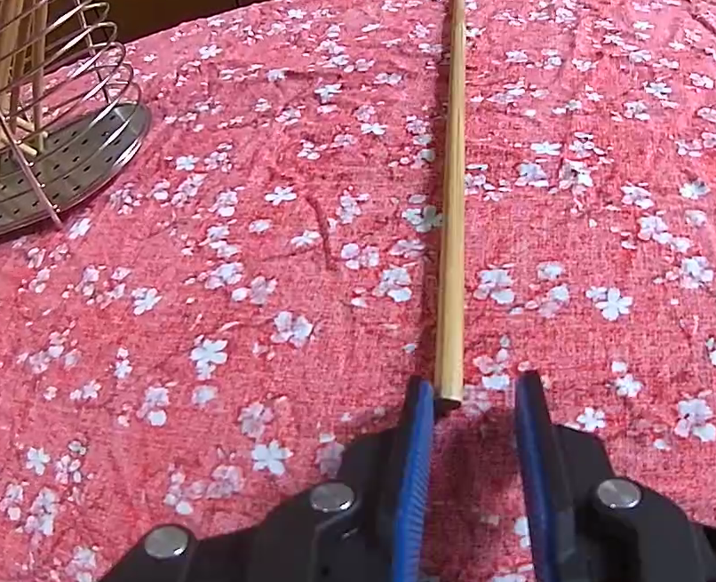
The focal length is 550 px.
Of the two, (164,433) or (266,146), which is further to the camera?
(266,146)

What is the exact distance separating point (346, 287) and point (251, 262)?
0.034m

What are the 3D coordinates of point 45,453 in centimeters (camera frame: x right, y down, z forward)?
(-9.7, 4.9, 14.1)

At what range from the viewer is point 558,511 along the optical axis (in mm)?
73

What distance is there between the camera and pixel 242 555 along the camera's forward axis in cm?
7.7

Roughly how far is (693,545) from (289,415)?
0.322 ft

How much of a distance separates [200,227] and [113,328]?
4.6cm

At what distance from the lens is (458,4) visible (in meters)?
0.250

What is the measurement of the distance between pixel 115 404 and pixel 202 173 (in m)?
0.096

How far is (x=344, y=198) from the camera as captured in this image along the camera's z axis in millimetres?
178

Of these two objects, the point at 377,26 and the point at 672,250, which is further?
the point at 377,26

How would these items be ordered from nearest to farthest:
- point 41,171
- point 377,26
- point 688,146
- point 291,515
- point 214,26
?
point 291,515 < point 688,146 < point 41,171 < point 377,26 < point 214,26

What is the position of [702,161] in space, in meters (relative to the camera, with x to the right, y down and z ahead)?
(0.119, -0.046, 0.160)

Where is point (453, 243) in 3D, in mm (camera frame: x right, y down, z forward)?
(27, -14, 152)

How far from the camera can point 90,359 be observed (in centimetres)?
15.9

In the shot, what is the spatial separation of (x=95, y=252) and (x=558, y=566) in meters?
0.183

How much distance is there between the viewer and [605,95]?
0.628 feet

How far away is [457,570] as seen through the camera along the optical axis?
0.341ft

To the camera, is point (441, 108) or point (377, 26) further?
point (377, 26)

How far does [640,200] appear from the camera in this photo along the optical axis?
15.4 centimetres

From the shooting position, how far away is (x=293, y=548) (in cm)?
7.2

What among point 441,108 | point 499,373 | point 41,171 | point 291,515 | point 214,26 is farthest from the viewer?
point 214,26

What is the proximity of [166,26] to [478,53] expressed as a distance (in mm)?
1277
